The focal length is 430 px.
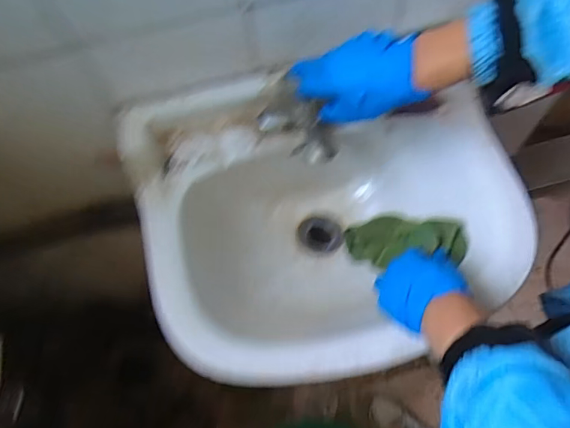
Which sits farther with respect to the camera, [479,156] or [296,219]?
[296,219]

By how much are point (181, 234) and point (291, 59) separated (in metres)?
0.278

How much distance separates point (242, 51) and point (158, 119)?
14.4 centimetres

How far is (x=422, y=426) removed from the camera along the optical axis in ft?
3.529

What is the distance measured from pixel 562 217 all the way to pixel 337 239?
3.538 feet

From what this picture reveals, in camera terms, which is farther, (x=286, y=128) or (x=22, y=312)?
(x=22, y=312)

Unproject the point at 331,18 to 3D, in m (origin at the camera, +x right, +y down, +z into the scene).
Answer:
(0.059, -0.248, 0.546)

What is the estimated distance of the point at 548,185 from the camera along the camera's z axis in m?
1.419

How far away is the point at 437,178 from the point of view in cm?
60.4

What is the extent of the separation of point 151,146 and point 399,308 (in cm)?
36.8

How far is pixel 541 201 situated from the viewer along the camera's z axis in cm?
142.8

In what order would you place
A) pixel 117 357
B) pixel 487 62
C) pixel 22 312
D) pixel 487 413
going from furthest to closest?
1. pixel 117 357
2. pixel 22 312
3. pixel 487 62
4. pixel 487 413

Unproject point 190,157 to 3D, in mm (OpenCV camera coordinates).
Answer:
(-131, -78, 595)

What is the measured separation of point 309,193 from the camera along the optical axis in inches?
27.59

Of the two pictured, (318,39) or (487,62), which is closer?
(487,62)

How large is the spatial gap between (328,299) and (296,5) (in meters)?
0.376

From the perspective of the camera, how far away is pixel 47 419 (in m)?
1.054

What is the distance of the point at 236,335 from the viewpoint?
0.490 meters

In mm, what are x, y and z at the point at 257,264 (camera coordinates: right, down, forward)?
(-41, 77, 651)

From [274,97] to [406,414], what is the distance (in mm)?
905

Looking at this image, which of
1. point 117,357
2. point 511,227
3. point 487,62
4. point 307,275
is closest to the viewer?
point 487,62

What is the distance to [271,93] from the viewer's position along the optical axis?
597 mm

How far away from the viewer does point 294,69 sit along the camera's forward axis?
0.521 metres
